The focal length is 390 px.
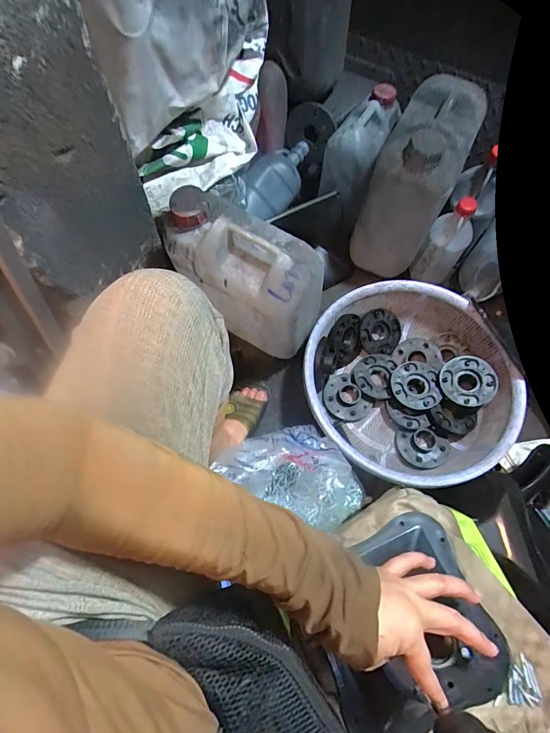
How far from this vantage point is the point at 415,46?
2.788 ft

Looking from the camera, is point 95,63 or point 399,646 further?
point 95,63

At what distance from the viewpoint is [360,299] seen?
0.773 m

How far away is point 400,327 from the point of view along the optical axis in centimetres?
82.9

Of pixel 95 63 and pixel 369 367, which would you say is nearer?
pixel 95 63

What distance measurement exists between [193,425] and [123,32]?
1.475ft

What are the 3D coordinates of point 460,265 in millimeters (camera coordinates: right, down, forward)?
(420, -230, 890)

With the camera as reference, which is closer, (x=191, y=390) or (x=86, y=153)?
(x=191, y=390)

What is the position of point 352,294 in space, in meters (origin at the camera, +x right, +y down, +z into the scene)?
(0.148, -0.138, 0.754)

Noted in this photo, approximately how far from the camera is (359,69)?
87.2 centimetres

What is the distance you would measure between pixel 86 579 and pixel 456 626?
292 millimetres

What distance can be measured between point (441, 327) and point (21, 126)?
2.430 ft

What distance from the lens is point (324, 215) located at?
0.853 metres

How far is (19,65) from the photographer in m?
0.343

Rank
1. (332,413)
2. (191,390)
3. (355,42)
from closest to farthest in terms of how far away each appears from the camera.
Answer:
(191,390)
(332,413)
(355,42)

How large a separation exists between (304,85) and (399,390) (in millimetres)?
682

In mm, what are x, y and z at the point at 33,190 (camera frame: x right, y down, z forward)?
(-256, -187, 417)

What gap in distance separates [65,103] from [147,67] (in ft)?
0.485

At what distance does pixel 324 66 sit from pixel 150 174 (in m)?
0.496

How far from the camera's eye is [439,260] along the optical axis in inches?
31.70

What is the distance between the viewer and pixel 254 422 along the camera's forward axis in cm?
73.0

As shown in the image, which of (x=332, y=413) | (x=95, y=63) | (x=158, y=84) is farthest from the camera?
(x=332, y=413)

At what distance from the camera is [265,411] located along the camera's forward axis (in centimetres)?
78.5
